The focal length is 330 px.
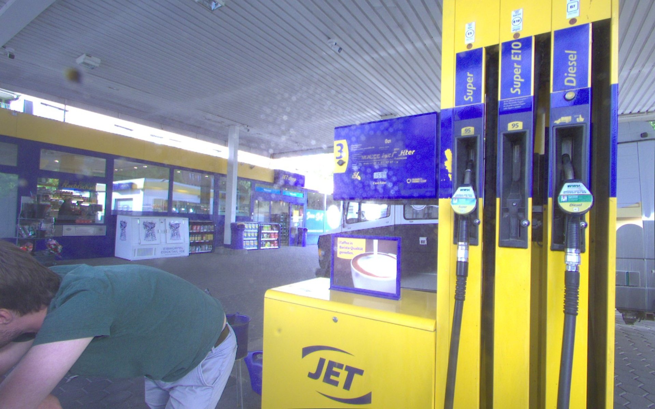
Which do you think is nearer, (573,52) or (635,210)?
(573,52)

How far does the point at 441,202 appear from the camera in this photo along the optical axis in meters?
1.19

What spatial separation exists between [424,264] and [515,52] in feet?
14.8

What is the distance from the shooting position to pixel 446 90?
46.4 inches

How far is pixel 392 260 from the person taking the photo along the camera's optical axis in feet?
18.5

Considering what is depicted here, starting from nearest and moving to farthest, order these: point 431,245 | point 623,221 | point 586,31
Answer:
point 586,31, point 623,221, point 431,245

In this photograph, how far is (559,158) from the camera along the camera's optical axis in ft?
4.01

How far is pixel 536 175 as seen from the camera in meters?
1.28

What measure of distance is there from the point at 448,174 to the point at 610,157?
550 millimetres

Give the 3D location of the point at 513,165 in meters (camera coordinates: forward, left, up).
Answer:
(1.26, -0.70, 0.16)

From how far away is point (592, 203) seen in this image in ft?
3.50

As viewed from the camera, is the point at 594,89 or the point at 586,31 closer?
the point at 586,31

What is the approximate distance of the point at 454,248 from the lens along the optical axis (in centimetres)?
507

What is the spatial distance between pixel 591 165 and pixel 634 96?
0.24 meters

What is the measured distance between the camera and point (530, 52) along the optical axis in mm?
1079

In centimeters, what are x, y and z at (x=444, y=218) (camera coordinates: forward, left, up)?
(143, -50, -3)

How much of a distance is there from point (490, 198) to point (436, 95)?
1.30 ft

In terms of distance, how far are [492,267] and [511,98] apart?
13.3 feet

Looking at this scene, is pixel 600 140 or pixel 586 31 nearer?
pixel 586 31

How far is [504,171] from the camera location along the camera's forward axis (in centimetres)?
143

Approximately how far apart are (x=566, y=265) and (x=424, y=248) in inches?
72.7

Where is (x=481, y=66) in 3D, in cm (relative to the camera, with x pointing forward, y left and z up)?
(132, -61, 55)

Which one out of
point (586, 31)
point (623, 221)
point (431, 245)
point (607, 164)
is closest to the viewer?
point (586, 31)
